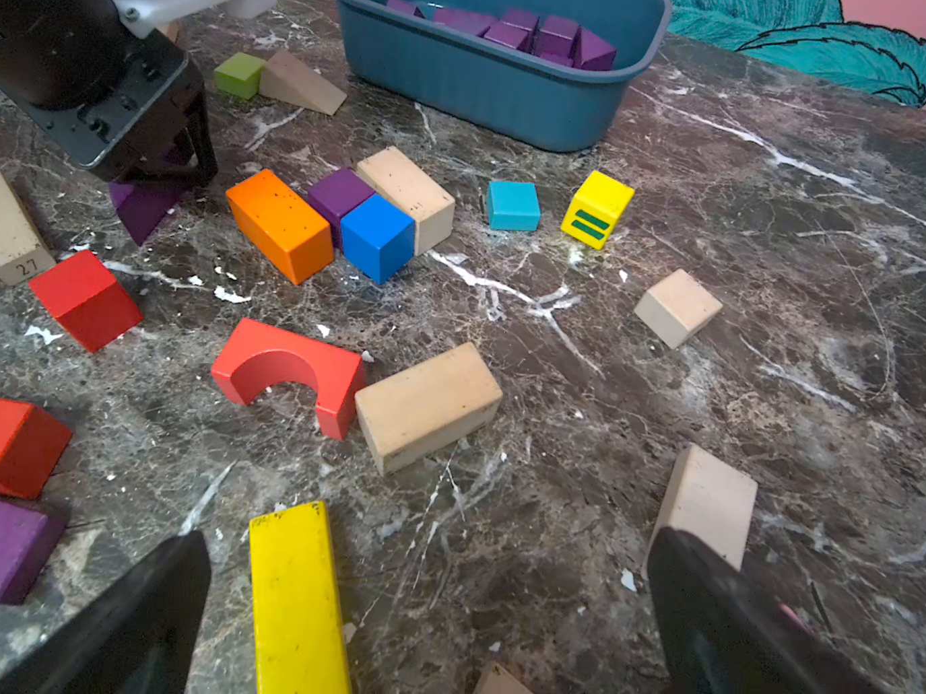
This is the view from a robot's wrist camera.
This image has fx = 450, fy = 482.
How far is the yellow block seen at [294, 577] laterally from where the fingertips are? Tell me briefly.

4.8 cm to the left, approximately.

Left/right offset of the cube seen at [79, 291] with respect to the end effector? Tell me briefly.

16.5 cm to the left or so.

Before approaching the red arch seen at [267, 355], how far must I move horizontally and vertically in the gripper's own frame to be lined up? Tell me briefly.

Move 7.1 cm to the left and 2.4 cm down.

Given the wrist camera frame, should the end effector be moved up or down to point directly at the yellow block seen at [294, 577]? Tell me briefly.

I'd say down.

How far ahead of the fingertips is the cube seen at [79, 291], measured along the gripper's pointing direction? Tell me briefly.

It's 13.1 cm.

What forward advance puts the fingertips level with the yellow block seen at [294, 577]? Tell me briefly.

Estimated 4.6 cm.

